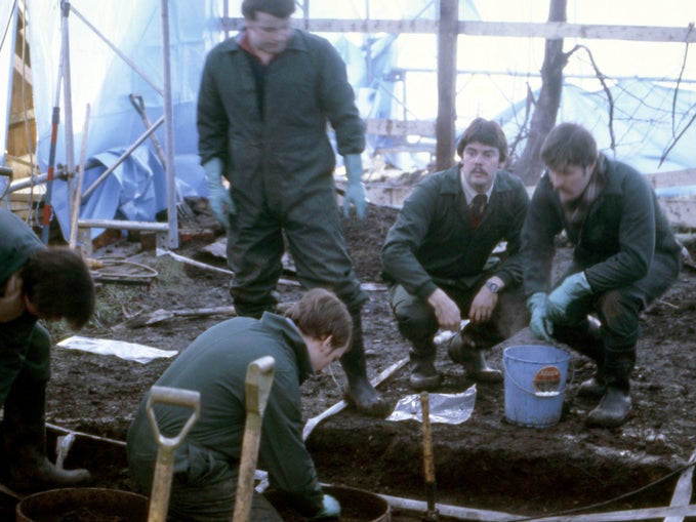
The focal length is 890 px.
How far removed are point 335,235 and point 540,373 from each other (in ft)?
3.63

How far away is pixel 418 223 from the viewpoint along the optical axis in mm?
4409

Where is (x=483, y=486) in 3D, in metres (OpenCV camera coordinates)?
(0.60, 1.00, 3.95)

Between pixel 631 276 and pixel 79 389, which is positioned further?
pixel 79 389

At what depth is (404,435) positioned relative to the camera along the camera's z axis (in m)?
4.05

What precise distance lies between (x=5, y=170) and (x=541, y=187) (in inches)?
131

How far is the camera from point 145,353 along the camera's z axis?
538cm

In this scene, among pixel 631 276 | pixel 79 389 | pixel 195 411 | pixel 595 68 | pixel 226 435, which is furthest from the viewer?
pixel 595 68

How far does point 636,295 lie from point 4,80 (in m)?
5.13

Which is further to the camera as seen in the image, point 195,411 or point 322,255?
point 322,255

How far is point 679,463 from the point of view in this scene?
12.0 ft

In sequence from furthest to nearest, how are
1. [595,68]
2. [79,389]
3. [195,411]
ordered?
[595,68], [79,389], [195,411]

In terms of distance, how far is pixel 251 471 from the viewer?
2.23m

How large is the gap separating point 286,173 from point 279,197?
4.5 inches

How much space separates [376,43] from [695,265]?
591 cm

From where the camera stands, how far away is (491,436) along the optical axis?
4.00 meters

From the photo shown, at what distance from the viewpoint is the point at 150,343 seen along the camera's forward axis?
5.71 m

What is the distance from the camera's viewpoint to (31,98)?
31.2 feet

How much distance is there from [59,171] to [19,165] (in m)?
2.31

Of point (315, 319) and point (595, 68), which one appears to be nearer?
point (315, 319)

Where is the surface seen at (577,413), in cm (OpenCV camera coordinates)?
(109, 73, 424)

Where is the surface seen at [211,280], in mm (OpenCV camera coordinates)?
(-1146, 164, 7512)

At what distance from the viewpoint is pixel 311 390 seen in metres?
4.77
